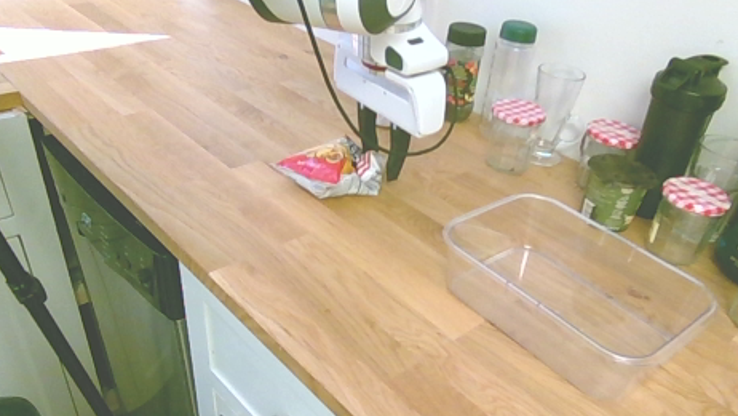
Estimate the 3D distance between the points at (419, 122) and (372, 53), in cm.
9.9
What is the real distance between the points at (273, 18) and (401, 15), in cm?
14.5
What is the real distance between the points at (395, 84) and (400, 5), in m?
0.12
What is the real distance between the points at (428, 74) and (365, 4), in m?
0.14
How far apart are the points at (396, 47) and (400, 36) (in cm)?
2.1
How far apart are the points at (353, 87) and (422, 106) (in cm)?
14.7
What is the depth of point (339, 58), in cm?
84.7
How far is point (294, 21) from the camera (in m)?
0.68
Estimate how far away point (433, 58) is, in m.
0.73
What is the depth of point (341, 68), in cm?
85.3
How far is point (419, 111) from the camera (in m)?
0.74
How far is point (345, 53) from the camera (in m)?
0.83
